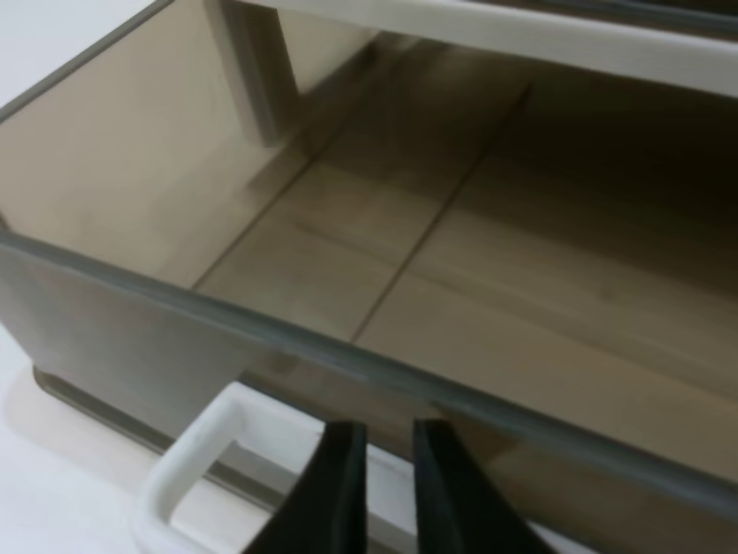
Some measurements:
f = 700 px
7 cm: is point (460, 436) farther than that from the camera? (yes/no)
Yes.
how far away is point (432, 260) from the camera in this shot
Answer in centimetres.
26.7 cm.
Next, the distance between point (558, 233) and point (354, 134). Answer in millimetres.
109 mm.
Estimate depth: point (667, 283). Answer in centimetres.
24.6 cm.
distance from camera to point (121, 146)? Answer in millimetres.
245 mm.
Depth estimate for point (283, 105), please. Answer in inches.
12.3 in.
